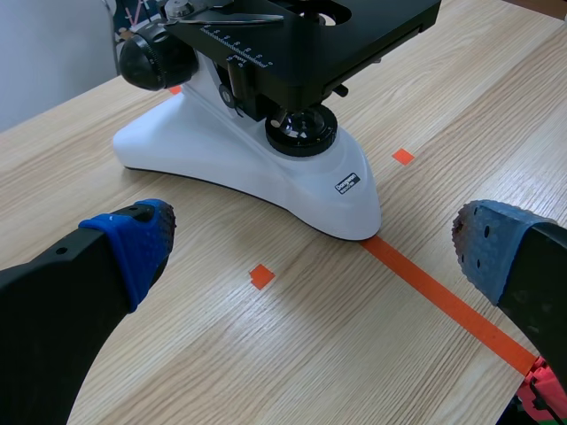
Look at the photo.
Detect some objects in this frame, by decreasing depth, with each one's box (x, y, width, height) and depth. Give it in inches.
1. orange tape: [392, 149, 23, 17]; 15.7 in
2. orange tape: [250, 264, 25, 26]; 12.6 in
3. orange tape: [361, 236, 176, 139]; 11.3 in
4. red plastic part: [517, 357, 50, 64]; 9.3 in

